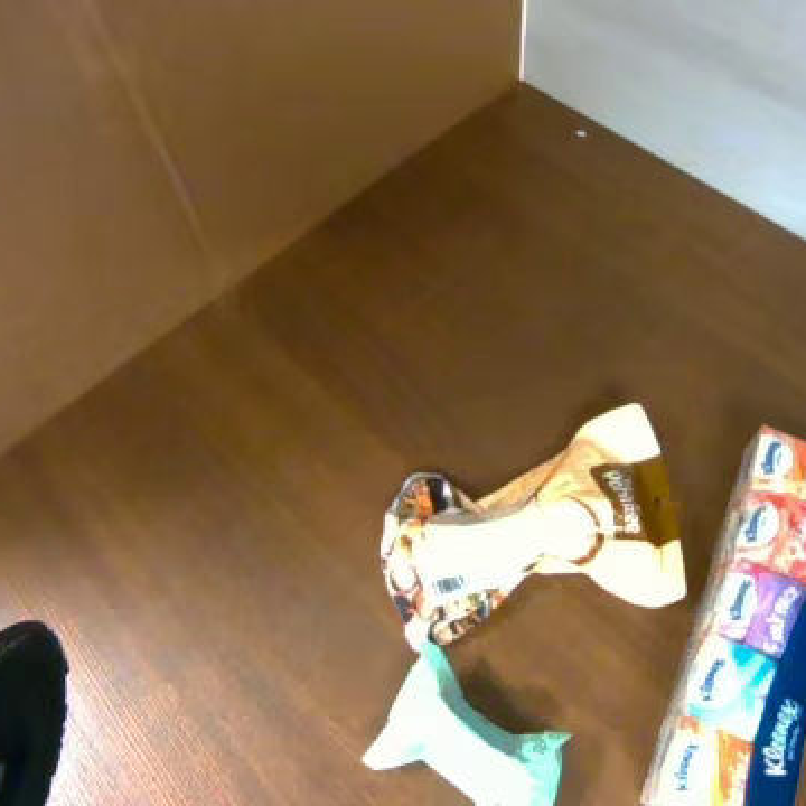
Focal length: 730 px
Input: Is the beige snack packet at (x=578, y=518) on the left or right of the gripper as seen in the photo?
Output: right
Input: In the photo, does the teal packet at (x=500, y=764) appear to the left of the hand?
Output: no
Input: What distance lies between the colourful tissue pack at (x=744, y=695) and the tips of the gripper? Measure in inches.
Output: about 16.0 in
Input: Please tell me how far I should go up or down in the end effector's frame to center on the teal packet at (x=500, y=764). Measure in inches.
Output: down by 12.2 in
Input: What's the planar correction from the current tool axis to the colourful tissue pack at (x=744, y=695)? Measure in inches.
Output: right by 6.4 in, down by 11.0 in
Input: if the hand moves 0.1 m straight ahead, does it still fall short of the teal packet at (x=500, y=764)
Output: yes
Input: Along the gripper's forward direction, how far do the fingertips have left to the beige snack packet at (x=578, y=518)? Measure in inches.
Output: about 14.1 in
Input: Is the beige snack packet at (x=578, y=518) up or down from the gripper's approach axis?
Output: down
